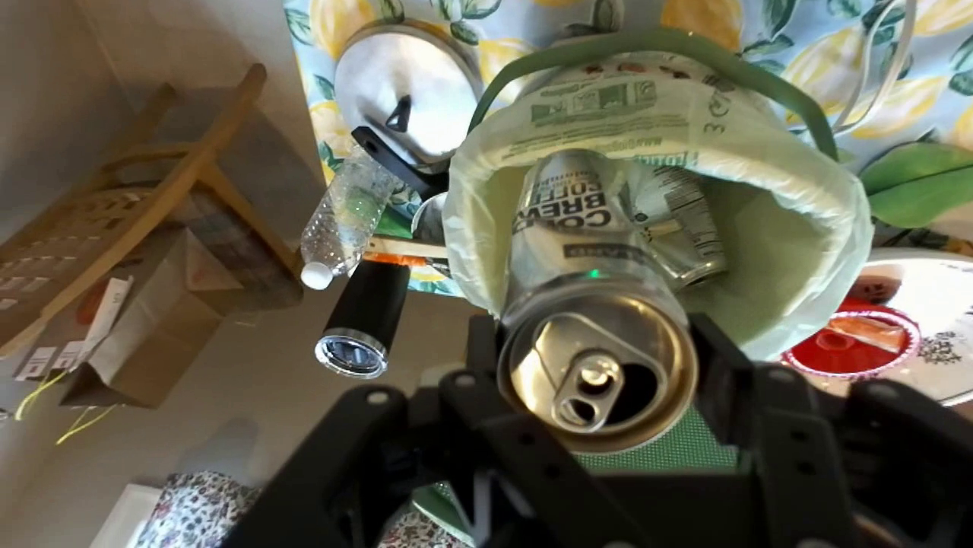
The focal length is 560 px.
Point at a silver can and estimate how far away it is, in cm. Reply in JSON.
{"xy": [599, 367], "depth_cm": 14.1}
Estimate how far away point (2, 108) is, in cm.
125.1
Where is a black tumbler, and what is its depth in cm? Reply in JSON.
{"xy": [353, 347], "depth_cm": 68.5}
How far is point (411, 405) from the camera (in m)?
0.12
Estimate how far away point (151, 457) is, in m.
1.52
